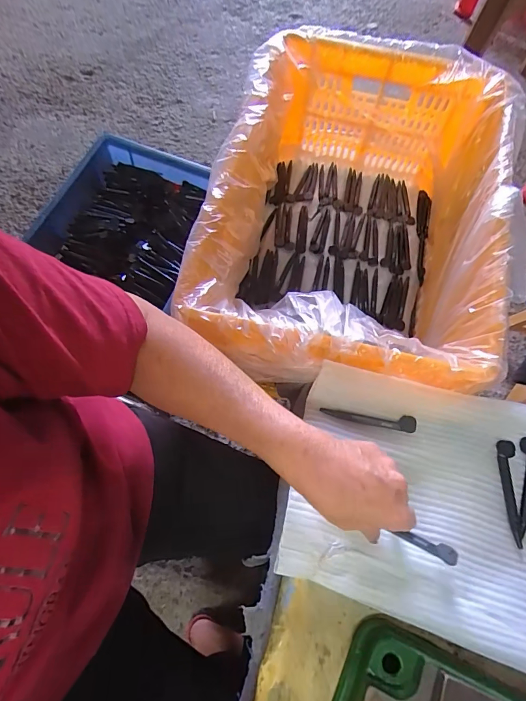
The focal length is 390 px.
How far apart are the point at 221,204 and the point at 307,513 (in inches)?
13.71

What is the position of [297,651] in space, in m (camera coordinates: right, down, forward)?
(0.028, 0.252, 0.316)

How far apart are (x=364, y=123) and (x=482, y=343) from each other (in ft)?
1.445

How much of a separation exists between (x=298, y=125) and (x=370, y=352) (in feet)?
1.577

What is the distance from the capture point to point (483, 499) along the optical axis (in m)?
0.373

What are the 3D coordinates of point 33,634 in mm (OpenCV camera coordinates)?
(-147, 182, 238)

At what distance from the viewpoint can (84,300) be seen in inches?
10.35

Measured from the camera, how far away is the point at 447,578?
1.089 feet

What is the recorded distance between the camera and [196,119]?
124.1cm

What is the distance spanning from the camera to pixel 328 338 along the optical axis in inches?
15.50

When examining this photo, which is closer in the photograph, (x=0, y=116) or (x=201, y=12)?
(x=0, y=116)

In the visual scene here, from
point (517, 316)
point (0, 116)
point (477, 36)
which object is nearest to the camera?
point (517, 316)

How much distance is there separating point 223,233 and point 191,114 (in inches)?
39.91

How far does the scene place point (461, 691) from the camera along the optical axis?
0.275m

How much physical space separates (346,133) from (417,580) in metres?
0.667

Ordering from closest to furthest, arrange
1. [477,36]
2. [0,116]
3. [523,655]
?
[523,655]
[477,36]
[0,116]

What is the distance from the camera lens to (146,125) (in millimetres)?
1225

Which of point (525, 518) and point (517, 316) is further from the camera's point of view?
point (517, 316)

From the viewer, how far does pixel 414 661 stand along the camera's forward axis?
0.298 meters

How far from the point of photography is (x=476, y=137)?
56.2cm

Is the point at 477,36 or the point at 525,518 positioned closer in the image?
the point at 525,518

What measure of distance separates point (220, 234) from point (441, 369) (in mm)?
285

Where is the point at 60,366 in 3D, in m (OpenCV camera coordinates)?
(-0.128, 0.010, 0.241)
